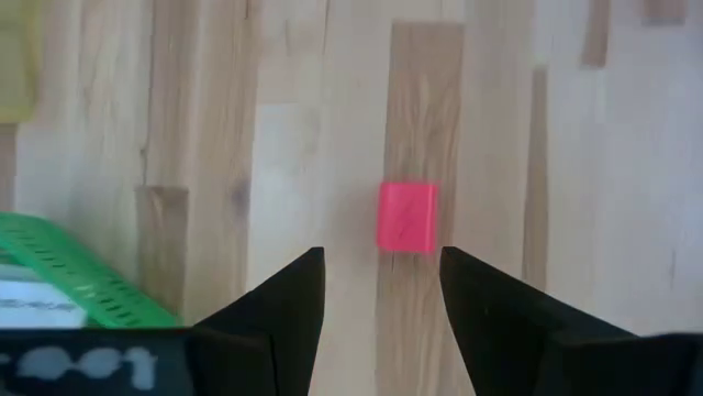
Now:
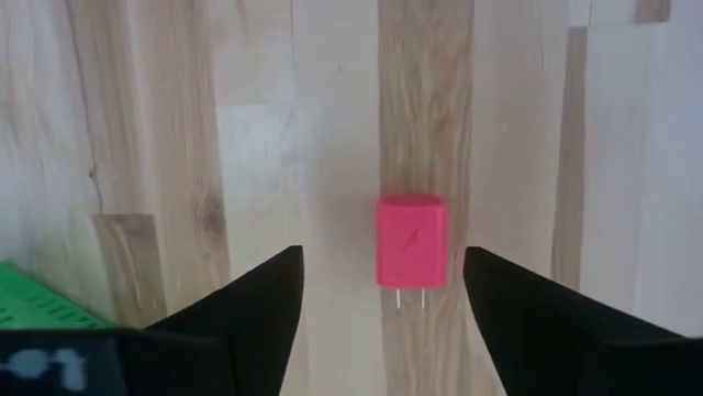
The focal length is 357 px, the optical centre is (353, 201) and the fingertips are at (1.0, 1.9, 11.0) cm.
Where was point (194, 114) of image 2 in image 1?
[238, 109]
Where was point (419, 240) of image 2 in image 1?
[412, 210]
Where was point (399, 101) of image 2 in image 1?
[402, 110]
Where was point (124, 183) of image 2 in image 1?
[169, 160]
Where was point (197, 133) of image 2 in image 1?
[237, 124]
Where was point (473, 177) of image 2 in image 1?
[459, 175]
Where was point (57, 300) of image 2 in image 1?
[91, 258]
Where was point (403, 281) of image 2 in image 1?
[398, 243]
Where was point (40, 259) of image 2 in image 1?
[81, 220]
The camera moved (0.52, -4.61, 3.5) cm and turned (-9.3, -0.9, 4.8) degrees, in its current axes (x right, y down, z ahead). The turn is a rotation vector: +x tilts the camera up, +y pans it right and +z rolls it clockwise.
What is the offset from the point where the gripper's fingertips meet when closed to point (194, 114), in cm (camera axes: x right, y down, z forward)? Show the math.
In image 1: (238, 109)
Lens distortion: small
Corrected for the turn = (238, 109) rotated by (9.3, 0.9, -4.8) degrees = (228, 55)
Parallax in y = 55 - 114 = -59 px
Pixels from centre = 55 - 201 = -146 px
Depth = (focal length · move down - pixels from centre · move ahead) / parallax = (357 · (-4.61) - (-146) · 3.5) / (-59) = (-1645.77 - (-511)) / (-59) = -1134.77 / (-59) = 19.2 cm
Right of the camera = (x - centre x) · depth / focal length = (194 - 353) · 19.2 / 357 = -8.6 cm
Down from the camera = (y - centre y) · depth / focal length = (114 - 201) · 19.2 / 357 = -4.7 cm
From the fingertips = (right, down, depth) - fingertips = (-8.6, -4.7, 19.2) - (1.0, 1.9, 11.0) = (-9.6, -6.6, 8.2) cm
Would the fingertips close on that exact spot? no
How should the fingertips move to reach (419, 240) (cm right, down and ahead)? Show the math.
In image 1: (412, 210)
Lens distortion: small
Corrected for the turn = (412, 210) rotated by (9.3, 0.9, -4.8) degrees = (417, 146)
Parallax in y = 146 - 240 = -94 px
Pixels from centre = 146 - 201 = -55 px
Depth = (focal length · move down - pixels from centre · move ahead) / parallax = (357 · (-4.61) - (-55) · 3.5) / (-94) = (-1645.77 - (-192.5)) / (-94) = -1453.27 / (-94) = 15.5 cm
Right of the camera = (x - centre x) · depth / focal length = (419 - 353) · 15.5 / 357 = 2.9 cm
Down from the camera = (y - centre y) · depth / focal length = (240 - 201) · 15.5 / 357 = 1.7 cm
From the fingertips = (right, down, depth) - fingertips = (2.9, 1.7, 15.5) - (1.0, 1.9, 11.0) = (1.9, -0.2, 4.5) cm
Would the fingertips close on that exact spot? no
